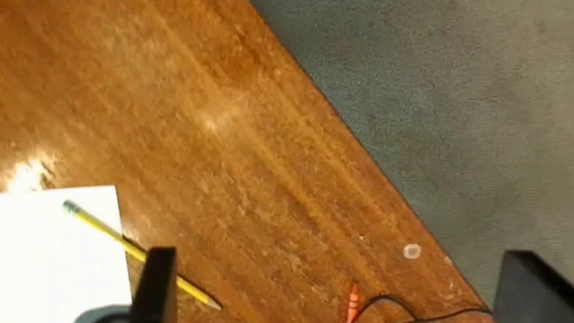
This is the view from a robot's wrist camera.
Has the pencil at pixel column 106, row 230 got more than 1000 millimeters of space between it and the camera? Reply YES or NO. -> NO
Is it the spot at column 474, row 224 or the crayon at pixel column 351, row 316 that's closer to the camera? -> Looks like the crayon at pixel column 351, row 316.
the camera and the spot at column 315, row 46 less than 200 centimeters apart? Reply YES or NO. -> YES
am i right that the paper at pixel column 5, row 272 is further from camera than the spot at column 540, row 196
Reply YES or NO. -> NO
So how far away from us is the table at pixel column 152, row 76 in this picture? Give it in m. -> The camera is 0.488 meters from the table at pixel column 152, row 76.
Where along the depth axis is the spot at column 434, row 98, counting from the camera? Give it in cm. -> Roughly 129.5 centimeters from the viewpoint.
